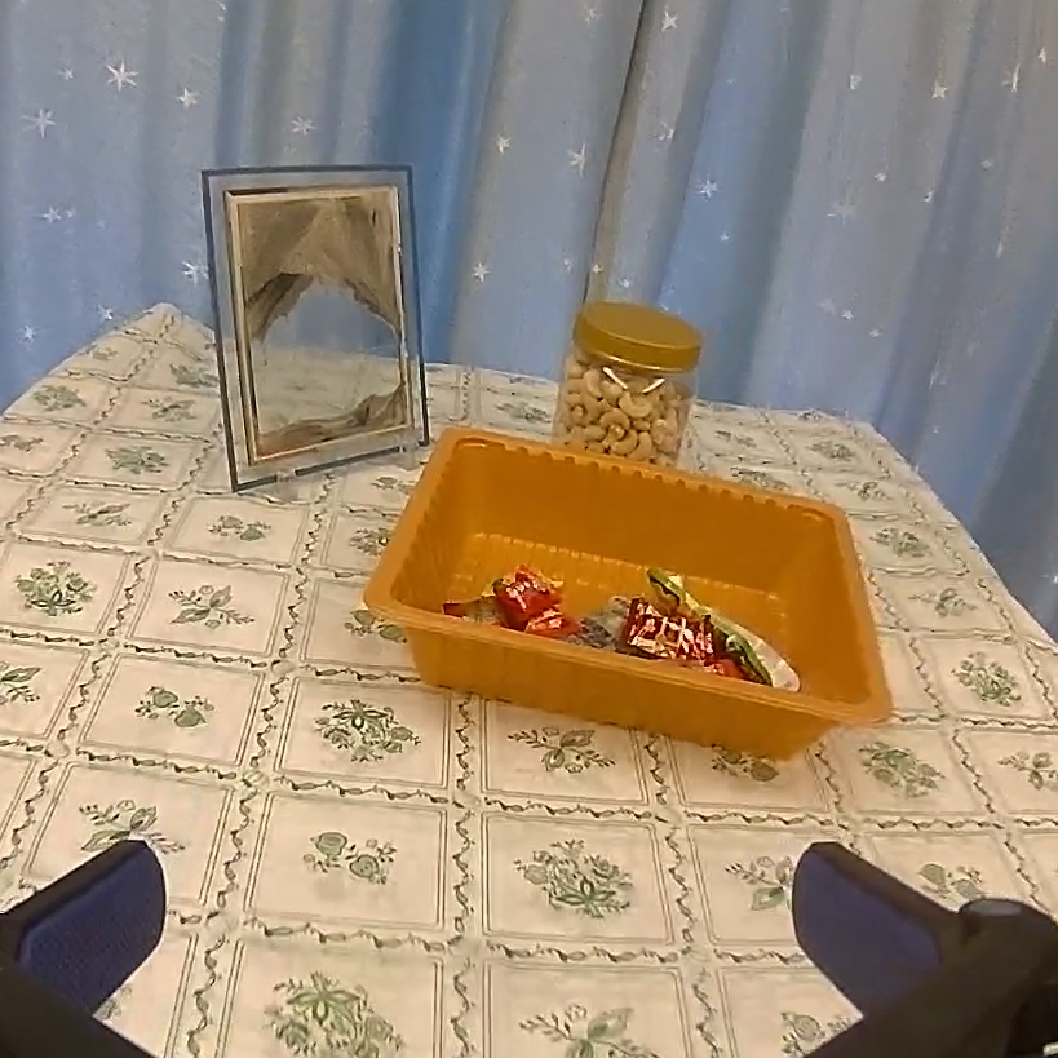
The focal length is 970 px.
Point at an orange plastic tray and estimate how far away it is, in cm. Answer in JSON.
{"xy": [817, 588], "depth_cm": 58.8}
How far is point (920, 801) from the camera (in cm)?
49.4
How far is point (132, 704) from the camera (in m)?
0.481
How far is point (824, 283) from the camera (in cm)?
91.7
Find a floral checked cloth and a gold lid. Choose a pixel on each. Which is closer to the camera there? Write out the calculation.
Floral checked cloth: pixel (197, 704), depth ≈ 48.7 cm
Gold lid: pixel (640, 333), depth ≈ 65.7 cm
Depths: 48.7 < 65.7
Answer: floral checked cloth
